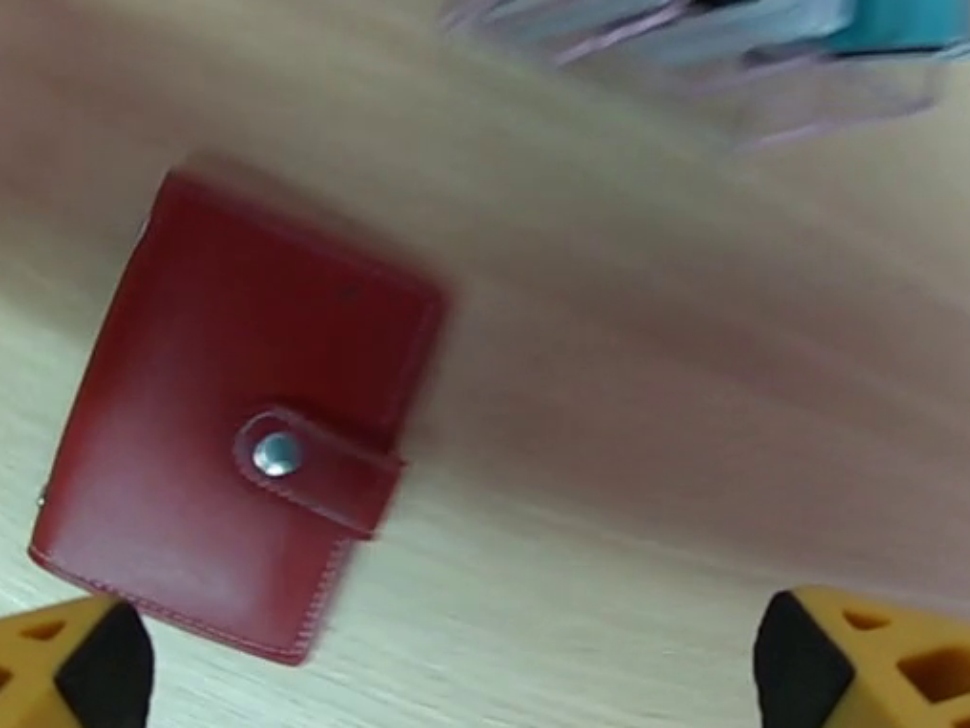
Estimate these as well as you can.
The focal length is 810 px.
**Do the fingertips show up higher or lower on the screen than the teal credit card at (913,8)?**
Lower.

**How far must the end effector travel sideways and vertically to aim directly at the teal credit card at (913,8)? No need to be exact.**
10 centimetres to the right and 6 centimetres up.

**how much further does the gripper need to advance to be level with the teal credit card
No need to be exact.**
~10 centimetres.

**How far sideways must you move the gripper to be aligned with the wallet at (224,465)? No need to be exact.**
5 centimetres to the left.

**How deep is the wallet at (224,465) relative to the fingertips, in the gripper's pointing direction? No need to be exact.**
~8 centimetres.

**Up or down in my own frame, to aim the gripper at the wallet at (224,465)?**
Down.

